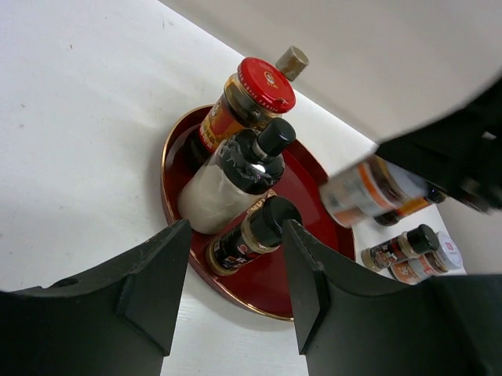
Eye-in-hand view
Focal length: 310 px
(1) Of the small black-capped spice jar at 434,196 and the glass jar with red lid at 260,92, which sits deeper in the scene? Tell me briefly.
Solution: The small black-capped spice jar.
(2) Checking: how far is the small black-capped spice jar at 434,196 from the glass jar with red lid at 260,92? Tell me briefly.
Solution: Estimated: 39.6cm.
